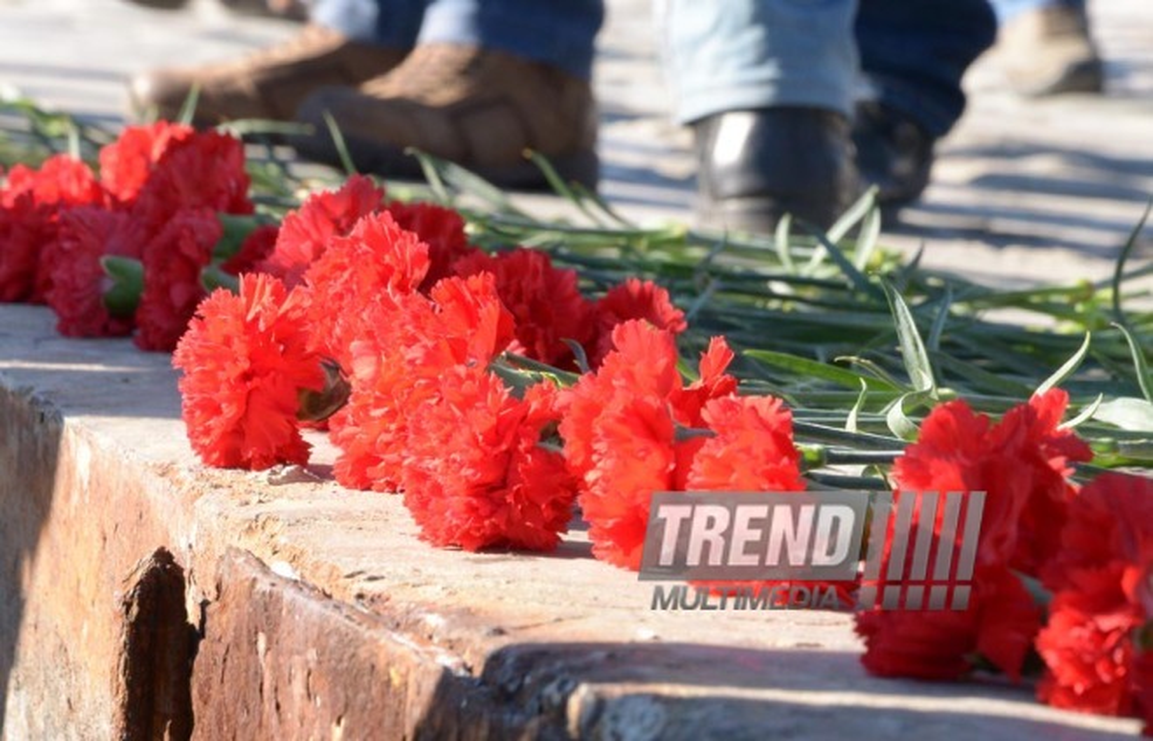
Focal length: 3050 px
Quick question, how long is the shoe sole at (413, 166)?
0.28 m
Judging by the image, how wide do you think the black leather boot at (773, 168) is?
0.12 m
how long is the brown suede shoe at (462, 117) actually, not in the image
0.27 m
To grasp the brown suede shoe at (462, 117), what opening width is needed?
0.10 m
